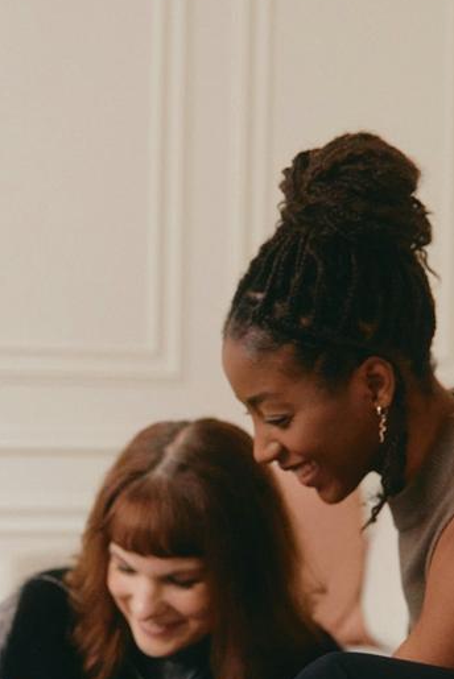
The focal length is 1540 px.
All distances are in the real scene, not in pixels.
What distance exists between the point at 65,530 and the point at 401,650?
5.06 ft

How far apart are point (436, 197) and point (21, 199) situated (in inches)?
34.2

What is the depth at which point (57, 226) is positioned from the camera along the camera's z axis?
9.55 ft

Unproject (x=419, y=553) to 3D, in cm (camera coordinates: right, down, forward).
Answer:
(19, 22, 155)

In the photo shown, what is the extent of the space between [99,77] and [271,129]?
35 cm

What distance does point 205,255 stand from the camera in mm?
3004

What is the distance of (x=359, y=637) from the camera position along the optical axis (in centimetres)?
244

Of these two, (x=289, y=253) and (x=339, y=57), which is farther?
(x=339, y=57)

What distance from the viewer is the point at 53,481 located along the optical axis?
2875 mm

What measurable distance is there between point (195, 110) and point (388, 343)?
154 centimetres

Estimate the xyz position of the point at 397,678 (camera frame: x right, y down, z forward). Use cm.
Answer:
(14, 29, 128)

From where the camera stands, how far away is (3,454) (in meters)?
2.84

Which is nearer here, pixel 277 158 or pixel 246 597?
pixel 246 597

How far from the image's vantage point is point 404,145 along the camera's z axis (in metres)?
3.15

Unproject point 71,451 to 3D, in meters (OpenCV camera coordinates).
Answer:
(-0.29, 0.21, 2.88)

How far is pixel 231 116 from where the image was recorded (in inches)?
119

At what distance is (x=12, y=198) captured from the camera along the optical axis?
288 cm

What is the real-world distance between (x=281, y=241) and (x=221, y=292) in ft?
4.71

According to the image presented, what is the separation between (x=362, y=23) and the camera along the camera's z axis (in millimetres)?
3114

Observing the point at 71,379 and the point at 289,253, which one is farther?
the point at 71,379

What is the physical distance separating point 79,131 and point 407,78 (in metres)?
0.69
